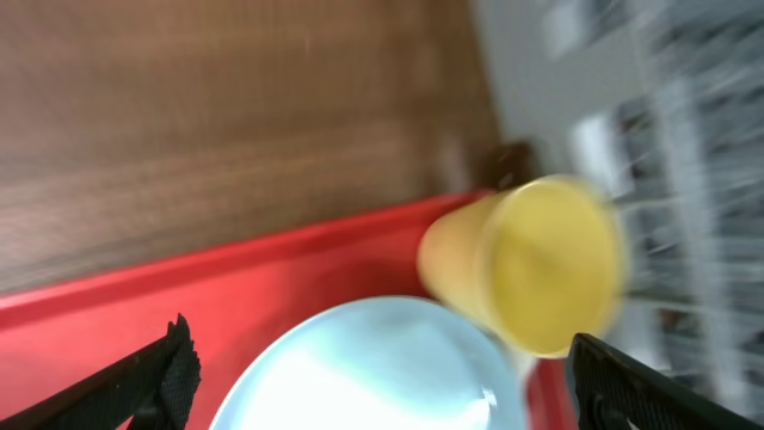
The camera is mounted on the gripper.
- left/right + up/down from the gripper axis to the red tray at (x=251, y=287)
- left: 0.07 m, then down: 0.05 m
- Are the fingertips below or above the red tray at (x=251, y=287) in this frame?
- below
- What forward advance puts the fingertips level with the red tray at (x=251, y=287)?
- 0.10 m
